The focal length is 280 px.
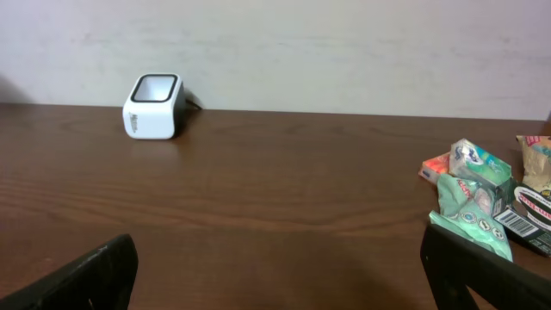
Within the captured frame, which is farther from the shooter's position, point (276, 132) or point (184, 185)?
point (276, 132)

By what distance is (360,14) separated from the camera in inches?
19.69

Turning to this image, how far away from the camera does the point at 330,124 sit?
1.807 ft

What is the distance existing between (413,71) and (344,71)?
133 millimetres

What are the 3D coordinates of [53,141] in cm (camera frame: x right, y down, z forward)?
(-38.6, -2.1, 48.7)

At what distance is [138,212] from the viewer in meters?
0.34

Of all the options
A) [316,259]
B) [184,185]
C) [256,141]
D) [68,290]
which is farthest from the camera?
[256,141]

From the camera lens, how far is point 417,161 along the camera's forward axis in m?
0.44

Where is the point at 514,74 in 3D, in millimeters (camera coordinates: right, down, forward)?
(464, -152, 532)

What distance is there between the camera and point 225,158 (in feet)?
1.45

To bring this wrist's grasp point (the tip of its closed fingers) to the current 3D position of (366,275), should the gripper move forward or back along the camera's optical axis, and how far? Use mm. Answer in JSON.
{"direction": "forward", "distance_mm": 172}

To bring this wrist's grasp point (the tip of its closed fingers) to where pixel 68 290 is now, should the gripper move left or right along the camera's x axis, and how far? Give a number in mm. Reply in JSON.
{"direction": "left", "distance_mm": 47}

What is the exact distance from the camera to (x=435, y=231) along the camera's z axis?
0.286 feet

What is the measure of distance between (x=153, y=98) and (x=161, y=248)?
0.950 ft

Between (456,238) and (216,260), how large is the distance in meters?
0.24

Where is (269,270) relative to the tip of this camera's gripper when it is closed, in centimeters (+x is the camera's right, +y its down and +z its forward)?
(-0.3, 7.9, 17.6)

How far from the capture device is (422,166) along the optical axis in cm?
39.1

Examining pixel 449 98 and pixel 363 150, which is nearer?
pixel 363 150

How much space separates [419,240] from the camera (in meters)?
0.30

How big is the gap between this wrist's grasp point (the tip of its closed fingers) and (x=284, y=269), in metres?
0.19

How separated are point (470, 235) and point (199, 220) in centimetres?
28.4

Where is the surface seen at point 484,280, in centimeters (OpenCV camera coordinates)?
(5.2, 3.1, 6.8)

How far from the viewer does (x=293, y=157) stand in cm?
44.7

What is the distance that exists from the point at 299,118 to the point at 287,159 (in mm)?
159

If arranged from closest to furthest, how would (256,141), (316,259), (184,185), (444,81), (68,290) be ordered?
(68,290)
(316,259)
(184,185)
(256,141)
(444,81)

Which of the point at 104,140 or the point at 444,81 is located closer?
the point at 104,140

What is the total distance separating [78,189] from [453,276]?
16.97 inches
